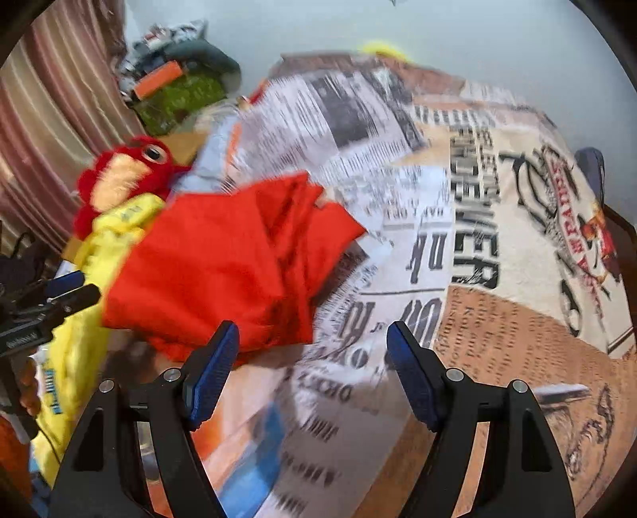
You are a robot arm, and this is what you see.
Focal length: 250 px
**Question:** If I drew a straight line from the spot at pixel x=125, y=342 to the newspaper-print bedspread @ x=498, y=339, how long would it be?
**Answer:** About 14.8 in

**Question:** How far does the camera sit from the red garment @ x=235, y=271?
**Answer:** About 8.1 in

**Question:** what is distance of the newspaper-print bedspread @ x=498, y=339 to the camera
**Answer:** About 5.1 in

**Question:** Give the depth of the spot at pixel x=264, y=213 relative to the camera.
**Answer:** About 9.6 in

